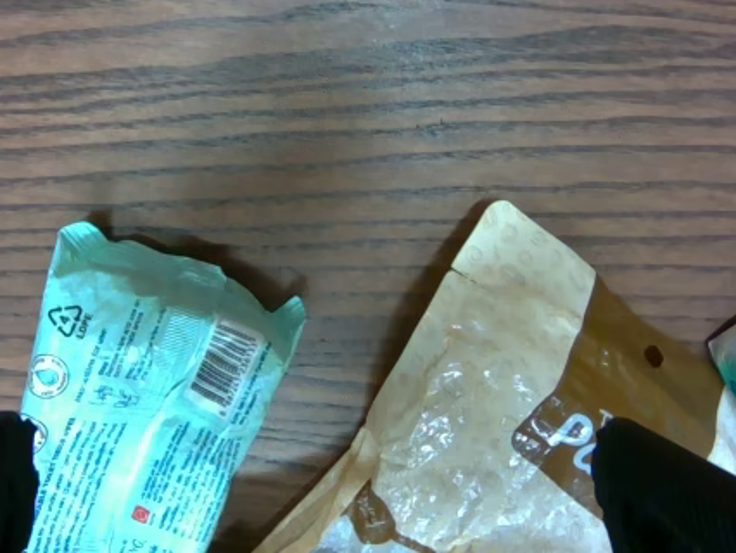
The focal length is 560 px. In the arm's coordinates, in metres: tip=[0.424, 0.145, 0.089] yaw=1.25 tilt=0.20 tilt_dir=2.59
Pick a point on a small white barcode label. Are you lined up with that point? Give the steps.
Small white barcode label: at (237, 343)
Spot straight below the gripper: (314, 280)
Gap right in the image ≈ -0.023 m
Gap up in the image ≈ -0.013 m
Image right, in the arm's axes = (cos(yaw), sin(yaw)) = (cos(1.25), sin(1.25)) = (0.315, 0.949)
Image up, in the arm's axes = (-sin(yaw), cos(yaw)) = (-0.949, 0.315)
Move = gap right · image right + gap up · image up = -0.023 · (0.315, 0.949) + (-0.013) · (-0.949, 0.315) = (0.005, -0.026) m
Target = tip + move = (0.424, 0.145) + (0.005, -0.026) = (0.429, 0.119) m
Length of the move = √(0.005² + (-0.026)²) = 0.026 m
Lined up (within 0.02 m)? 0.026 ≥ 0.02, so no
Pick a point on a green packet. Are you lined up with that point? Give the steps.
Green packet: at (161, 351)
Spot straight below the gripper: (314, 280)
Gap right in the image ≈ -0.046 m
Gap up in the image ≈ -0.015 m
Image right, in the arm's axes = (cos(yaw), sin(yaw)) = (cos(1.25), sin(1.25)) = (0.315, 0.949)
Image up, in the arm's axes = (-sin(yaw), cos(yaw)) = (-0.949, 0.315)
Move = gap right · image right + gap up · image up = -0.046 · (0.315, 0.949) + (-0.015) · (-0.949, 0.315) = (0.000, -0.048) m
Target = tip + move = (0.424, 0.145) + (0.000, -0.048) = (0.424, 0.097) m
Length of the move = √(0.000² + (-0.048)²) = 0.048 m
Lined up (within 0.02 m)? 0.048 ≥ 0.02, so no
